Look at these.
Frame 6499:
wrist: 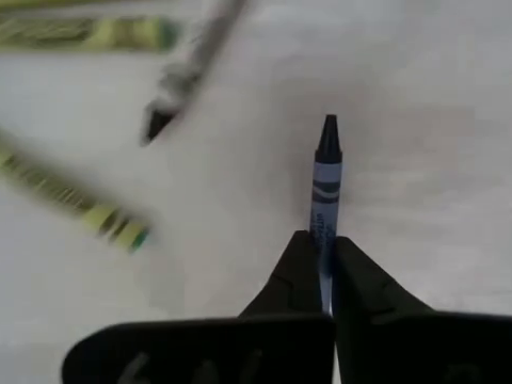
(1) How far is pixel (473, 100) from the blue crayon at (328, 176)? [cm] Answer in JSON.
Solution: {"value_cm": 5}
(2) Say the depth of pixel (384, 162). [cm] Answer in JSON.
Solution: {"value_cm": 10}
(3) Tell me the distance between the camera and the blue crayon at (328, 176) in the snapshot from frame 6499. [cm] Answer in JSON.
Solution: {"value_cm": 10}
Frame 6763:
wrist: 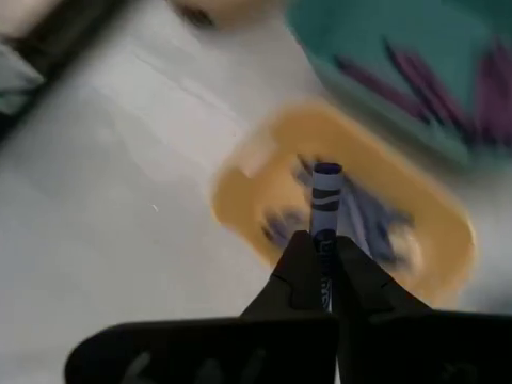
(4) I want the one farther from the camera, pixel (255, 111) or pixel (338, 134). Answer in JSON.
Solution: {"value": "pixel (255, 111)"}
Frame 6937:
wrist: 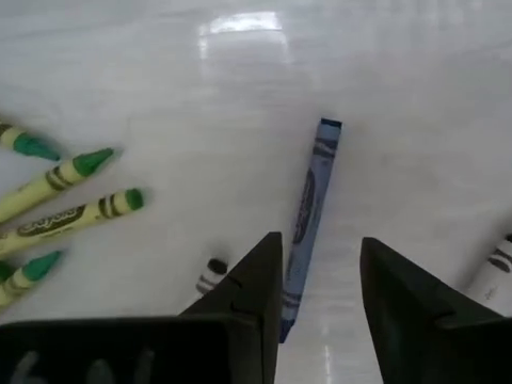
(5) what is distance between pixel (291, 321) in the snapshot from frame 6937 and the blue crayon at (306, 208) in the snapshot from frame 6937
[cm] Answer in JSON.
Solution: {"value_cm": 5}
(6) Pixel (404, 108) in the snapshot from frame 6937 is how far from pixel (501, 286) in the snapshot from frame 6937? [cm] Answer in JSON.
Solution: {"value_cm": 8}
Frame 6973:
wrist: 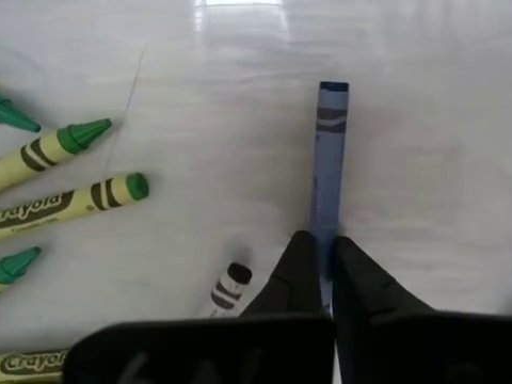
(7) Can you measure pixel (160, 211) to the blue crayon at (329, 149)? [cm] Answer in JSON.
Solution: {"value_cm": 5}
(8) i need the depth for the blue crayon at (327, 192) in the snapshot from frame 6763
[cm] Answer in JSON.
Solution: {"value_cm": 10}
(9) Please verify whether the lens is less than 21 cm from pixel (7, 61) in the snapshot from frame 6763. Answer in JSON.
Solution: {"value": false}
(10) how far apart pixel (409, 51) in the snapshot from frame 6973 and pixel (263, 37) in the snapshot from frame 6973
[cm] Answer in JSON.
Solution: {"value_cm": 4}
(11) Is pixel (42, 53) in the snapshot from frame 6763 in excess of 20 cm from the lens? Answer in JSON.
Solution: {"value": true}
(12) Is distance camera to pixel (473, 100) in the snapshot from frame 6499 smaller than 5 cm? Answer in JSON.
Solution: {"value": false}
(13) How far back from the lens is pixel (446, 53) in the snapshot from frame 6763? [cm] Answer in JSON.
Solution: {"value_cm": 27}
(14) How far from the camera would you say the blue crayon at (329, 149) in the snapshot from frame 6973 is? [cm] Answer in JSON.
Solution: {"value_cm": 9}
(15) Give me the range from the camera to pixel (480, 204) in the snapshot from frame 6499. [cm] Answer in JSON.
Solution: {"value_cm": 10}
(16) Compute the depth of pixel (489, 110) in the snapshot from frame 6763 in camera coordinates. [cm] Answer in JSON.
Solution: {"value_cm": 24}
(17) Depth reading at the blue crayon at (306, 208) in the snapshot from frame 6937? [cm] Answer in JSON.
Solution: {"value_cm": 12}
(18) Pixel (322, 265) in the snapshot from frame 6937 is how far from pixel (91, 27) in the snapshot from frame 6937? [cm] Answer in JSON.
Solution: {"value_cm": 12}
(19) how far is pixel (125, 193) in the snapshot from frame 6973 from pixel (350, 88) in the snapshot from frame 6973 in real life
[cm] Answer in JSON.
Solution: {"value_cm": 7}
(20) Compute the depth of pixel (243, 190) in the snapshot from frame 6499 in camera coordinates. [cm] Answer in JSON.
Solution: {"value_cm": 12}
